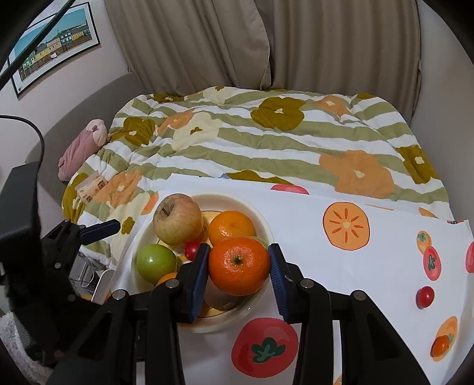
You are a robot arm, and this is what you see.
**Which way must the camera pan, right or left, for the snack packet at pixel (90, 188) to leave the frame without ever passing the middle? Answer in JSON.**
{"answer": "right"}

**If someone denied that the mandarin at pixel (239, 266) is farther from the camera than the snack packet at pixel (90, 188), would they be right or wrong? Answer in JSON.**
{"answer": "right"}

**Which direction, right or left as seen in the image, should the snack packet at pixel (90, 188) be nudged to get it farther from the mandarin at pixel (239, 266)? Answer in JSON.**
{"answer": "left"}

